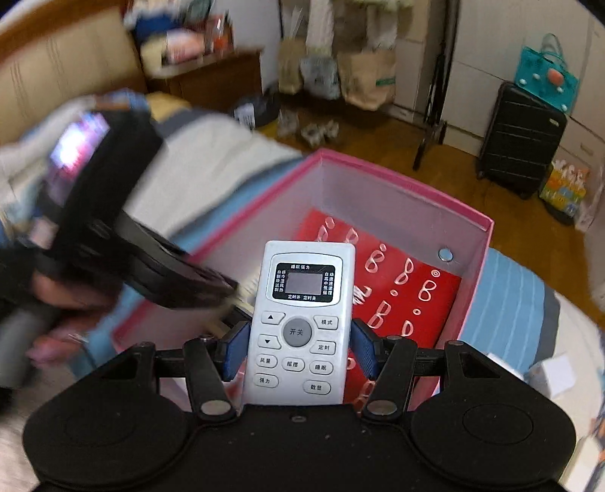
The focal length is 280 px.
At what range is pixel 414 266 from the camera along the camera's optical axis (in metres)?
0.291

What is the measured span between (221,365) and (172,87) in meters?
1.000

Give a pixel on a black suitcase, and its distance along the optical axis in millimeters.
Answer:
(518, 139), 896 millimeters

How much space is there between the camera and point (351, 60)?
3.399 feet

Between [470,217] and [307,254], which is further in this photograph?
[470,217]

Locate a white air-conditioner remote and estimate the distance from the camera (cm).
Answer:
[302,322], 12.2 cm

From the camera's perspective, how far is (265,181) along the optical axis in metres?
0.433

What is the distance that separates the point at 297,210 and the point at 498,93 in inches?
50.26

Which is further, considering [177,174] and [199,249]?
[177,174]

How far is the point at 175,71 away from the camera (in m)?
0.714

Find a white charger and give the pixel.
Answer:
[556,374]

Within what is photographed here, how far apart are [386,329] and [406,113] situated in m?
1.523

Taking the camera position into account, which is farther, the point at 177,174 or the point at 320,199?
the point at 177,174

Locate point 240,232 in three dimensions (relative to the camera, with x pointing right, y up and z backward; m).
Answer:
(-0.058, 0.029, -0.263)

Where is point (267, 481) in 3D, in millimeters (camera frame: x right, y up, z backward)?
(-6, -37, -37)

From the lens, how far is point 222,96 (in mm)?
918

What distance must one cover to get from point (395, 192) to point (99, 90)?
3.452ft

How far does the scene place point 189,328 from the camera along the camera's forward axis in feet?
0.805

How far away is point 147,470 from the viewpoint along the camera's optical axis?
0.034m

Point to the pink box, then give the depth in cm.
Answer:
[397,189], 27.2 cm

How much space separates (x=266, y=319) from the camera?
0.125 m
